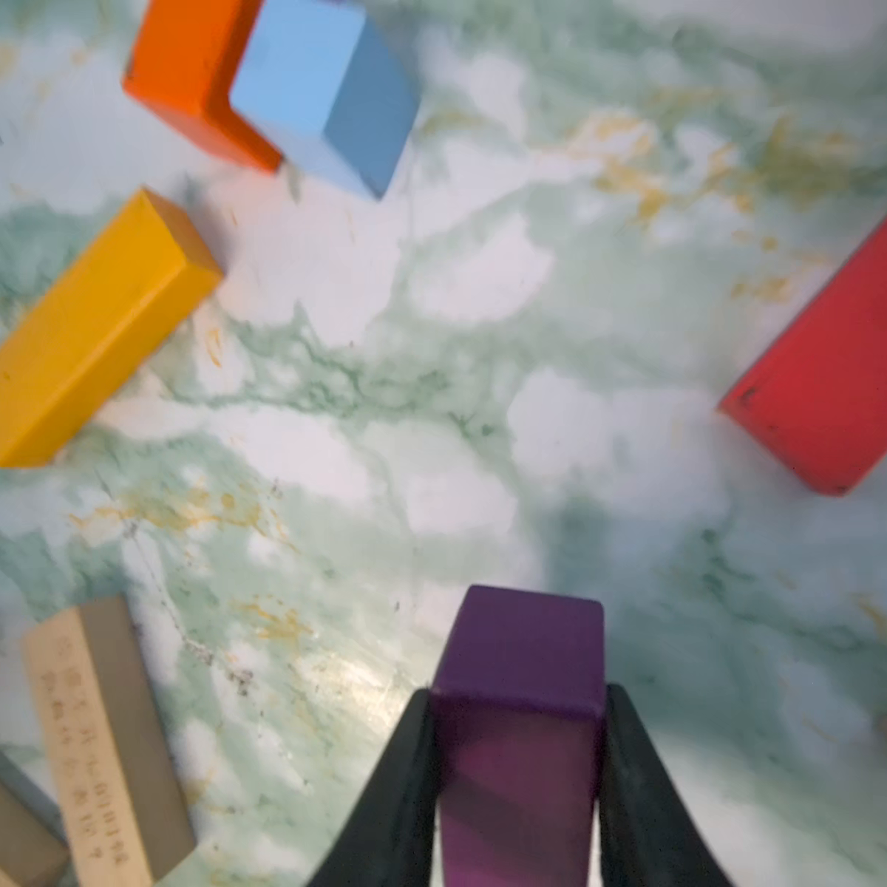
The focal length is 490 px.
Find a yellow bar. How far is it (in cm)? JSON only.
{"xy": [143, 275], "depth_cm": 14.3}
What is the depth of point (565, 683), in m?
0.083
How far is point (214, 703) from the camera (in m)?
0.145
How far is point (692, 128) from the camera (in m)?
0.128
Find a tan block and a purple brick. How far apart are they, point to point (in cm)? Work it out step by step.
Tan block: pixel (113, 771), depth ≈ 13.5 cm
Purple brick: pixel (517, 688), depth ≈ 8.2 cm
Offset in the image plane ≈ 11.8 cm
Depth offset = 13.5 - 8.2 = 5.3 cm
Distance = sqrt(offset in the image plane^2 + depth offset^2) = sqrt(11.8^2 + 5.3^2) = 12.9 cm
